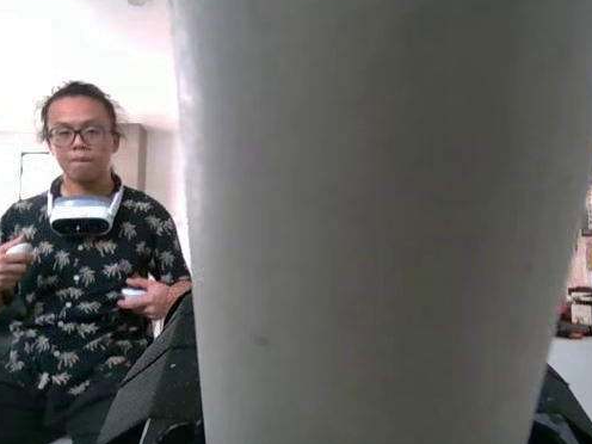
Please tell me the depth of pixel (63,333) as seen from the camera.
119.3 centimeters, roughly.
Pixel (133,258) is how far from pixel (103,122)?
It comes to 38.5 centimeters.
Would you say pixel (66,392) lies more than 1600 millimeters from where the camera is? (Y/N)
N
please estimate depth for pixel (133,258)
The depth is 131.3 centimeters.
